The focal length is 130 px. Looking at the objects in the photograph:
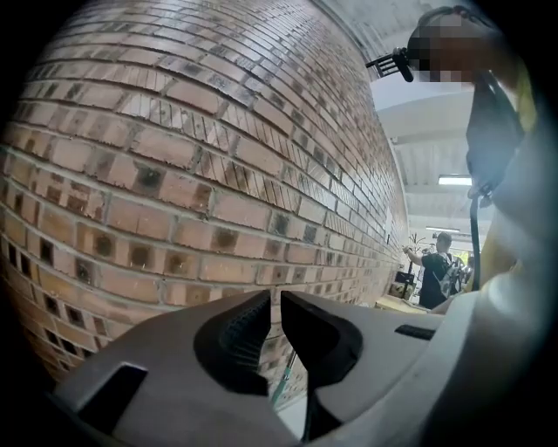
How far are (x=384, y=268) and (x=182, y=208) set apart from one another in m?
1.68

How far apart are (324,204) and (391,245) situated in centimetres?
140.7

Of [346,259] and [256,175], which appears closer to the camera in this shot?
[256,175]

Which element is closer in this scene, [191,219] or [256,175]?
[191,219]

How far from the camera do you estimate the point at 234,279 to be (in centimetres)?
25.1

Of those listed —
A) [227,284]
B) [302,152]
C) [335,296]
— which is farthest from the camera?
[335,296]

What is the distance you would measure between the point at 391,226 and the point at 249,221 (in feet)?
4.81

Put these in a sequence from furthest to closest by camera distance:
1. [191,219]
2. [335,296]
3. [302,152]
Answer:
[335,296], [302,152], [191,219]

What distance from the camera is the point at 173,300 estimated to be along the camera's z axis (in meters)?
0.18

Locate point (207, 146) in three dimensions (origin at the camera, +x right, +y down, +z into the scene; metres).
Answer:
(-0.129, -0.140, 0.201)

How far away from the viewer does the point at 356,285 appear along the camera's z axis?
0.64 m

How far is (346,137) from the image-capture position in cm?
47.5

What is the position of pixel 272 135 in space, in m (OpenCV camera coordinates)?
(-0.016, -0.205, 0.274)

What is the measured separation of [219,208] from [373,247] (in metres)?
0.93

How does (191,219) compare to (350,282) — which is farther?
(350,282)

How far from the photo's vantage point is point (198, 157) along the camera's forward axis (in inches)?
7.67

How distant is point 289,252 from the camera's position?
32.9cm

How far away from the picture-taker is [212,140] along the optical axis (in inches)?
8.01

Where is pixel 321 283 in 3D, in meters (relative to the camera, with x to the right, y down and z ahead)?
(0.148, 0.212, 0.429)

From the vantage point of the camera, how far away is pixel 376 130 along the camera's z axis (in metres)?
0.78

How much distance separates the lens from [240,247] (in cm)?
25.4

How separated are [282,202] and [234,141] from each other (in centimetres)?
16.8

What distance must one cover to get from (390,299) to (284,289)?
203.9 cm
